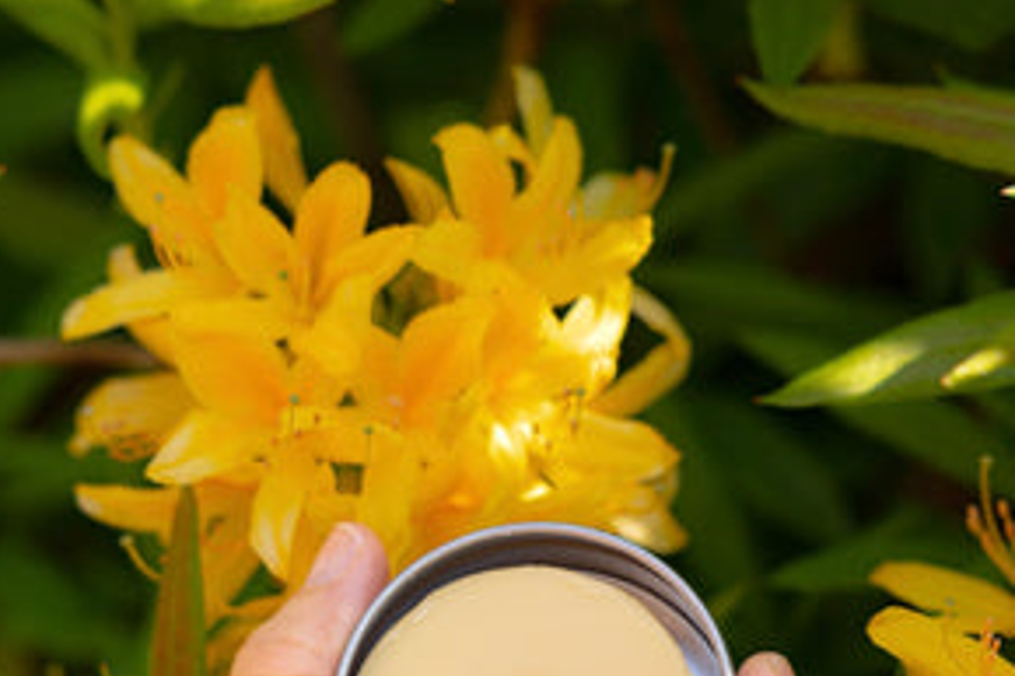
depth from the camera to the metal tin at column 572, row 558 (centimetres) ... 47.7
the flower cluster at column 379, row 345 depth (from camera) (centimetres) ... 48.3
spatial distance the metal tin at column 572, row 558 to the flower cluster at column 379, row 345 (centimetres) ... 5.0
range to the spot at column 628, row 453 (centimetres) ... 49.8
